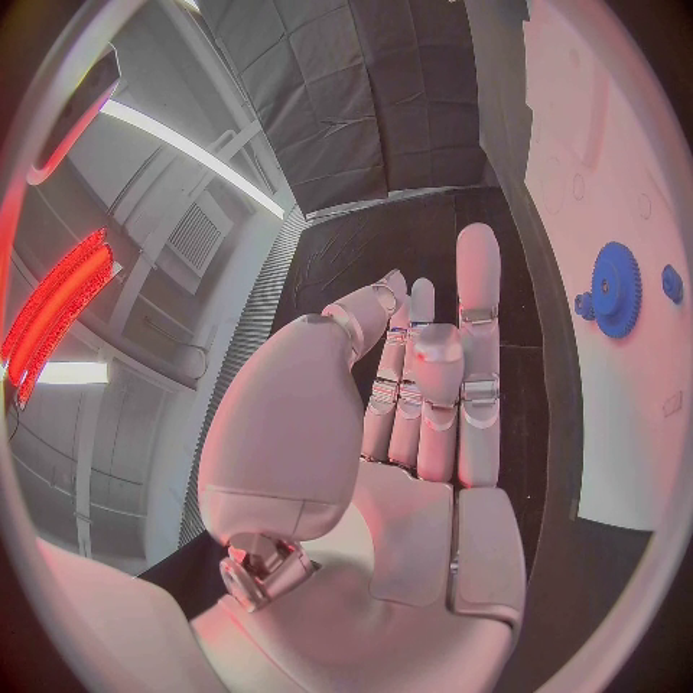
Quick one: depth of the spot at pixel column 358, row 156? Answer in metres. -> ~0.870 m
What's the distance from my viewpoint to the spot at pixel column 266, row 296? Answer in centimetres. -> ~126.7 cm
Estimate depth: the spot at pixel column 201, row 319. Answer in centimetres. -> ~148.0 cm
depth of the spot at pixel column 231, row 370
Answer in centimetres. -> ~119.5 cm
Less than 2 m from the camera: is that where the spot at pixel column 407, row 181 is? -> yes
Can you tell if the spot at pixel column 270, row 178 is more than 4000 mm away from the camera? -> no
